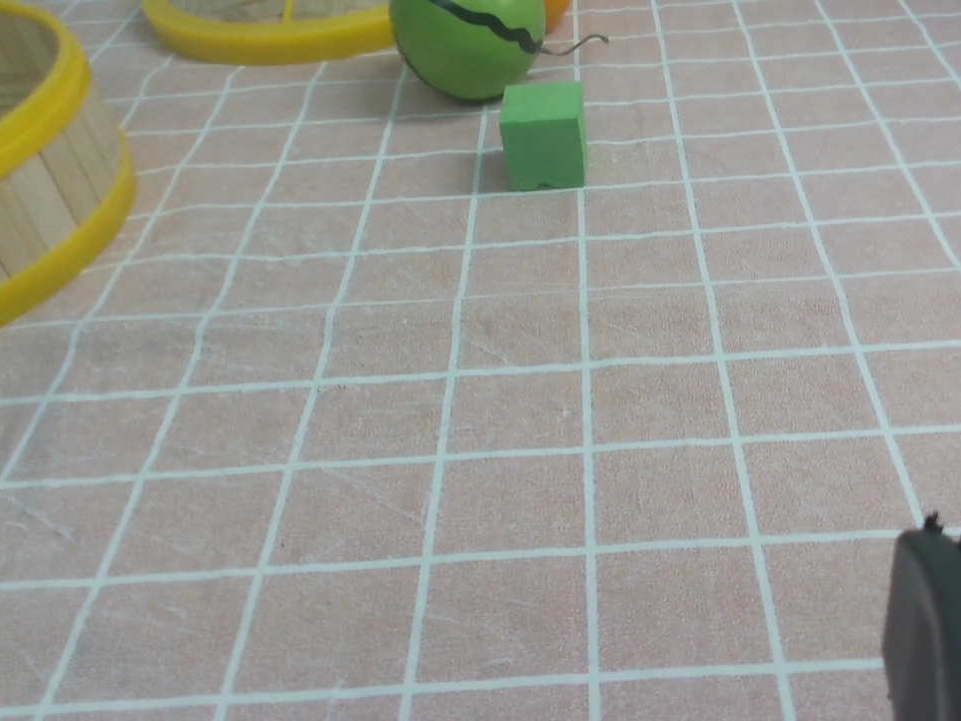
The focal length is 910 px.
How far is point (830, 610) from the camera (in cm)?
25.8
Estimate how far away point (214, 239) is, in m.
0.406
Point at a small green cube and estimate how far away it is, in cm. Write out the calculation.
Location: (542, 135)
Endpoints: (539, 83), (545, 188)
Apparent span = √((545 − 539)² + (188 − 83)²) = 105 px
Real span ≈ 4.7 cm
Depth = focal length × real span ÷ apparent span = 910 × 4.7 ÷ 105 = 40.7 cm
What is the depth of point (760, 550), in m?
0.274
